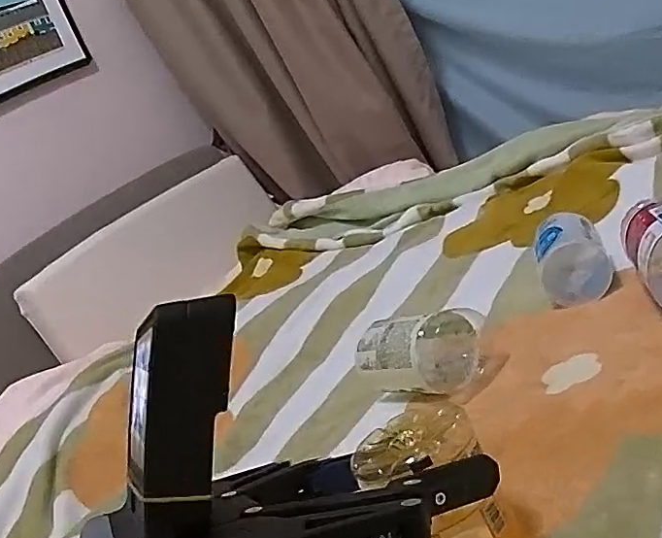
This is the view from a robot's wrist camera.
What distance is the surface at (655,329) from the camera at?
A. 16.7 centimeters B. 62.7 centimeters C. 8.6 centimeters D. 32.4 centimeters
D. 32.4 centimeters
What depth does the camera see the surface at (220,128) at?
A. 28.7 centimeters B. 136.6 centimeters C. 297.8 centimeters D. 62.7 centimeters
B. 136.6 centimeters
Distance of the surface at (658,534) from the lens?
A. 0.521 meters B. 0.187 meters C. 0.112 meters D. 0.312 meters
B. 0.187 meters
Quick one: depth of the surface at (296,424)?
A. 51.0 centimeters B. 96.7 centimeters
A. 51.0 centimeters
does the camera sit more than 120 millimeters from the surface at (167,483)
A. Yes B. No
A. Yes
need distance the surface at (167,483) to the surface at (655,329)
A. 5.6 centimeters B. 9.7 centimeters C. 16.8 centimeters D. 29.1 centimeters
D. 29.1 centimeters
